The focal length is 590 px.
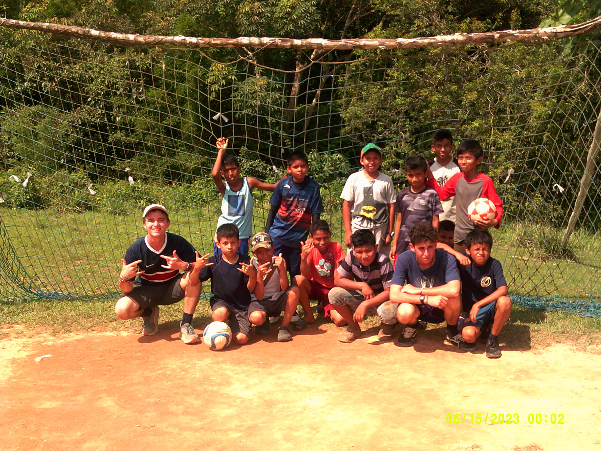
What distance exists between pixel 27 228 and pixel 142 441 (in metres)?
5.46

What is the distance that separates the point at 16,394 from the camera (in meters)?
4.18

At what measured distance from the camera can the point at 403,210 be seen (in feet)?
17.8

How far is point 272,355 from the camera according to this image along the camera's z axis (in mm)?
4840

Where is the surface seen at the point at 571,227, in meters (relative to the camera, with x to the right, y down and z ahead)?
(3.26, 0.02, 7.07)

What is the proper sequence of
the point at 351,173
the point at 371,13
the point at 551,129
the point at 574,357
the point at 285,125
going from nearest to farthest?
the point at 574,357 < the point at 551,129 < the point at 351,173 < the point at 285,125 < the point at 371,13

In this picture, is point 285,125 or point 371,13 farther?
point 371,13

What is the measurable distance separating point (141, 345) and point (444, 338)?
2.65m

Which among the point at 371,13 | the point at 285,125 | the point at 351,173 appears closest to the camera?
the point at 351,173

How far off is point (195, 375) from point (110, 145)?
4.56m

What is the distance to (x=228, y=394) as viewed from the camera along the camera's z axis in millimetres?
4105

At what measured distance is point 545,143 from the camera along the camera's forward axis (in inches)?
284

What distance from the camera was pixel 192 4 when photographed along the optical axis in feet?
41.9

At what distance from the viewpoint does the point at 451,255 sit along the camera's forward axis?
482cm

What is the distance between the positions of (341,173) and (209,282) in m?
2.94

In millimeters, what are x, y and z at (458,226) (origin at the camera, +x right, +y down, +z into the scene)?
(1444, 5, 5367)

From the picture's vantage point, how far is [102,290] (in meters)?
6.65

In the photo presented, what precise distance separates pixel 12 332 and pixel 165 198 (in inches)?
146

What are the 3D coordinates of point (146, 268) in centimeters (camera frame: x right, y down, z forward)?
(-137, 39, 525)

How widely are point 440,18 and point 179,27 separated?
5907 millimetres

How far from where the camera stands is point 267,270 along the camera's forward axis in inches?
198

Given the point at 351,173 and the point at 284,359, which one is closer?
the point at 284,359
